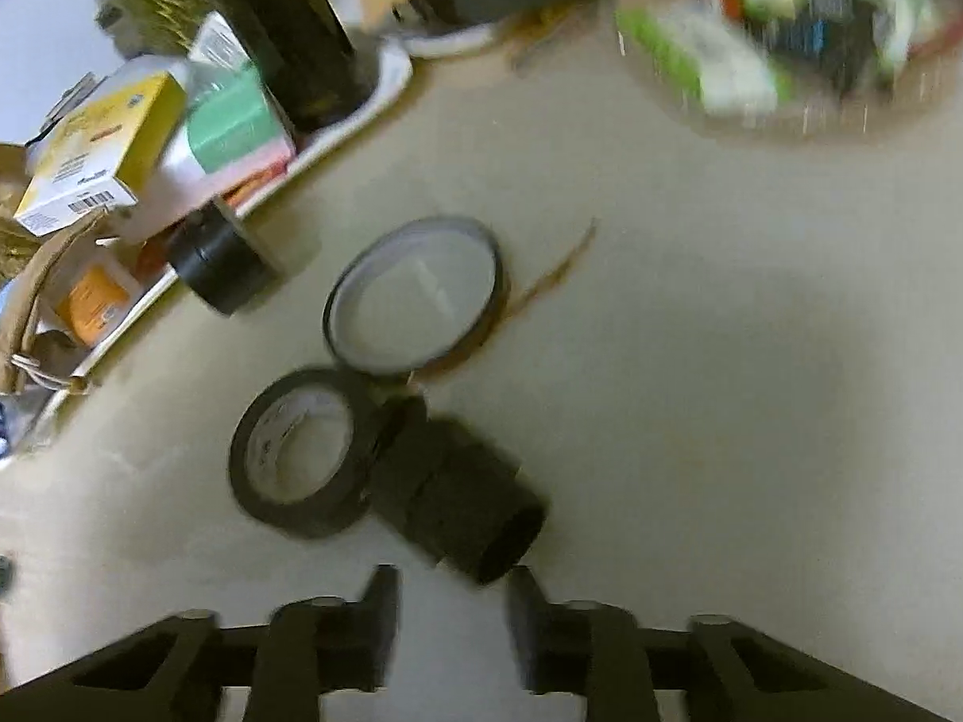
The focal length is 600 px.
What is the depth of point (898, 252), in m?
0.198
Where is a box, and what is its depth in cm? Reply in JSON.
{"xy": [102, 155], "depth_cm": 29.2}
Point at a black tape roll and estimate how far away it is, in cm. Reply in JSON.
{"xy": [304, 510], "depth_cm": 22.5}
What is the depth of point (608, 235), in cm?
25.3
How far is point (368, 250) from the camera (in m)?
0.285
